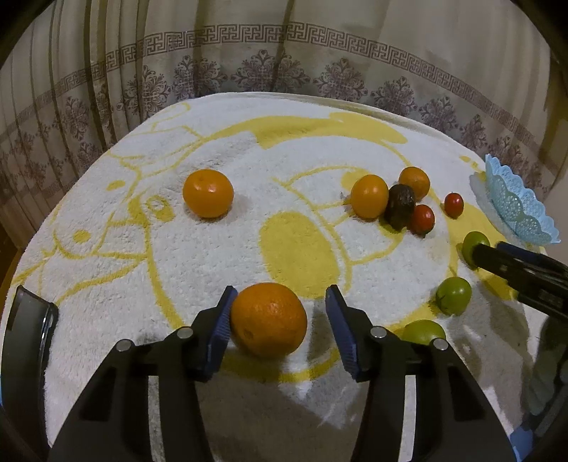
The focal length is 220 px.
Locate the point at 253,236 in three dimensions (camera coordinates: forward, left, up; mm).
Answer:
(156, 20, -1)

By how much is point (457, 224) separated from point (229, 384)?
273mm

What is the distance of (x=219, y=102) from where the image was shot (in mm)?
340

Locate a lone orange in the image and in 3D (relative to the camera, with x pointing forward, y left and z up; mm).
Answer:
[207, 193], at (147, 52, 29)

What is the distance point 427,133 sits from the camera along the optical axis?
0.373 m

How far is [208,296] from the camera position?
12.2cm

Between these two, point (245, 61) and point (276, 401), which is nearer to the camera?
point (276, 401)

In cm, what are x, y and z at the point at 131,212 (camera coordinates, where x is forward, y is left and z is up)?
(15.4, 12.8, 1.9)

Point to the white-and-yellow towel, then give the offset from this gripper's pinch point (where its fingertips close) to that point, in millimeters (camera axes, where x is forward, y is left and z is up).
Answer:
(213, 248), offset (14, 47, 25)

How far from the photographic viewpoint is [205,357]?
0.214 ft

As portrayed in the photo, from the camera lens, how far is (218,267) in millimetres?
136

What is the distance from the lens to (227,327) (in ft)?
0.312

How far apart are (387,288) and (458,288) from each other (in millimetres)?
56

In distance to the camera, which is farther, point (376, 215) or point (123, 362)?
point (376, 215)

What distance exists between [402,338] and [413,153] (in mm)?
307

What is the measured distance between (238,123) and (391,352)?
0.303 metres

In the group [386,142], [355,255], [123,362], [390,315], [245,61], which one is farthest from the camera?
[245,61]

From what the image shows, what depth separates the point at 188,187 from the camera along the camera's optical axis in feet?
0.487

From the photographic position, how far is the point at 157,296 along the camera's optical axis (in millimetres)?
116

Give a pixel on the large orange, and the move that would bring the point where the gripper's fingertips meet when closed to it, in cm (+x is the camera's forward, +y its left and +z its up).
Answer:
(268, 319), offset (-4.4, 0.5, -0.1)
